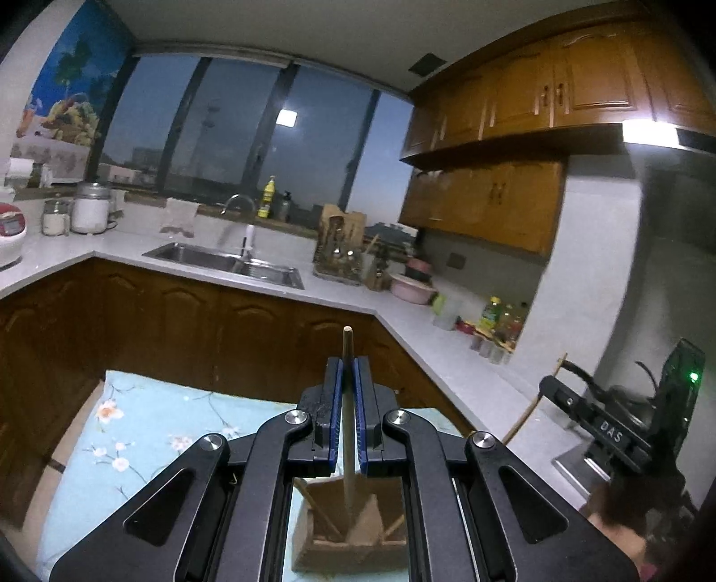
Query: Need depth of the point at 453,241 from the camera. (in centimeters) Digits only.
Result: 169.0
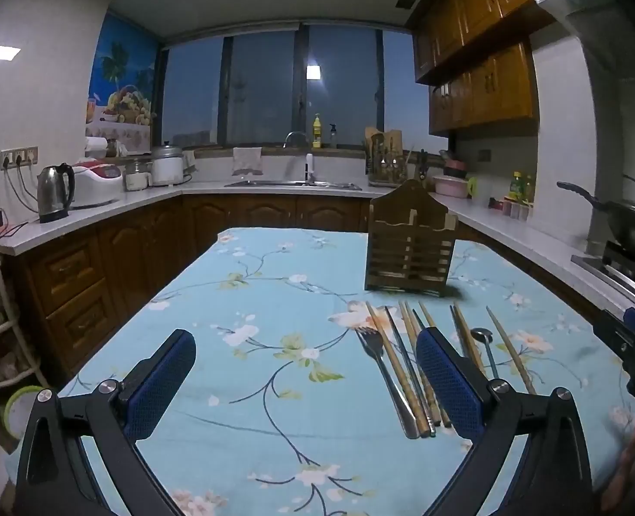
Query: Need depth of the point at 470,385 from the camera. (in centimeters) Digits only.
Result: 6.5
